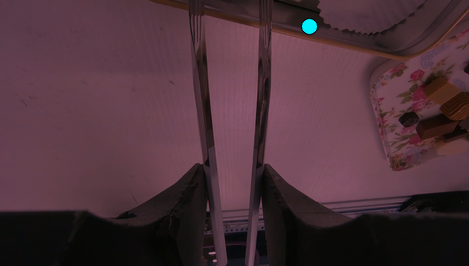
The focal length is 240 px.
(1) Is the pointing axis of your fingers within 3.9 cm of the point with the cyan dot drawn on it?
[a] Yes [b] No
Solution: b
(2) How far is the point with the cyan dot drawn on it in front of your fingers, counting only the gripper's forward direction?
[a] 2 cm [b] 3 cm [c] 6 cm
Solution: c
